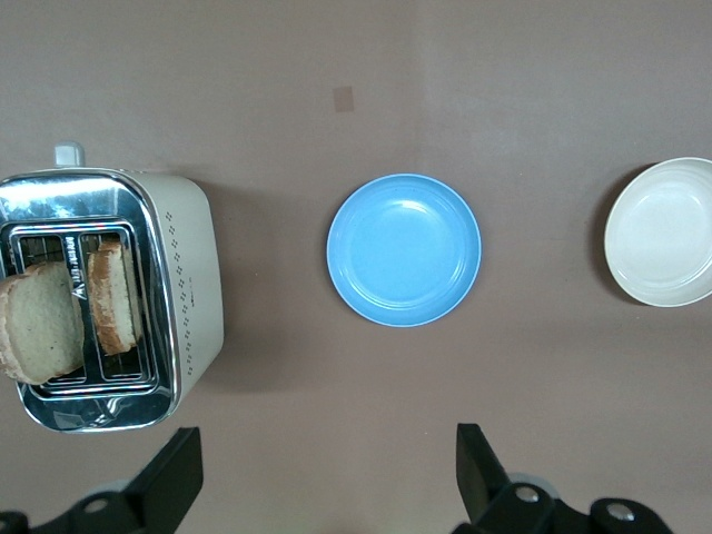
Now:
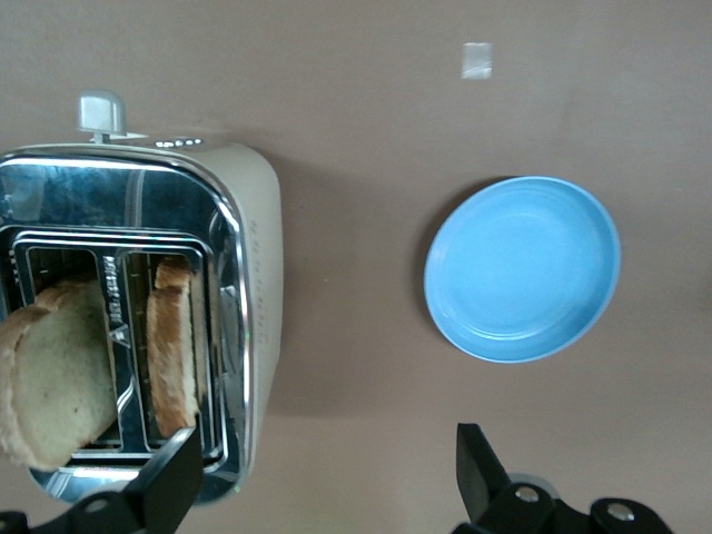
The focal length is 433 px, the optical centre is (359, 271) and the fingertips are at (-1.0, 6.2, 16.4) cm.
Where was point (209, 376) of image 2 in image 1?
[142, 319]
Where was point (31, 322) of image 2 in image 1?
[19, 279]
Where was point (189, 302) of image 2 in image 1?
[122, 263]
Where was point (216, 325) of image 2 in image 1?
[145, 283]
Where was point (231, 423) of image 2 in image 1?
[161, 354]
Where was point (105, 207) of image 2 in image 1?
[65, 205]
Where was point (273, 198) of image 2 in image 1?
[200, 208]
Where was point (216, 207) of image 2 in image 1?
[134, 198]
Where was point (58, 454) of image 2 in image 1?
[39, 374]
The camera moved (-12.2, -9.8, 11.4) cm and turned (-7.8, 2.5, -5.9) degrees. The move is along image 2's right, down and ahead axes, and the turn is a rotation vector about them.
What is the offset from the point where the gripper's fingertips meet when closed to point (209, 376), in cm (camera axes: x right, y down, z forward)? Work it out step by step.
In image 1: (142, 319)
Lens distortion: small
Corrected for the turn = (142, 319) rotated by (7.8, -2.5, 5.9) degrees = (118, 236)
Disparity in y = 236 − 376 = -140 px
Pixels from centre = 236 − 271 = -35 px
Depth = (focal length × move down − pixels from centre × move ahead) / disparity = (433 × (-9.8) − (-35) × 11.4) / (-140) = (-4243.4 − (-399)) / (-140) = -3844.4 / (-140) = 27.5 cm
Right of the camera = (x − centre x) × depth / focal length = (209 − 359) × 27.5 / 433 = -9.5 cm
Down from the camera = (y − centre y) × depth / focal length = (376 − 271) × 27.5 / 433 = 6.7 cm
Offset = (right, down, depth) − fingertips = (-9.5, 6.7, 27.5) − (-1.0, 6.2, 16.4) = (-8.5, 0.5, 11.1) cm
Between the fingers? no
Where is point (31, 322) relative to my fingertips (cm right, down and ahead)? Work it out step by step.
In image 1: (19, 279)
Lens distortion: small
Corrected for the turn = (19, 279) rotated by (7.8, -2.5, 5.9) degrees = (-13, 181)
Disparity in y = 181 − 322 = -141 px
Pixels from centre = 181 − 271 = -90 px
Depth = (focal length × move down − pixels from centre × move ahead) / disparity = (433 × (-9.8) − (-90) × 11.4) / (-141) = (-4243.4 − (-1026)) / (-141) = -3217.4 / (-141) = 22.8 cm
Right of the camera ≈ -17.5 cm
Down from the camera ≈ 2.7 cm
Offset = (right, down, depth) − fingertips = (-17.5, 2.7, 22.8) − (-1.0, 6.2, 16.4) = (-16.5, -3.5, 6.4) cm
Between the fingers? no
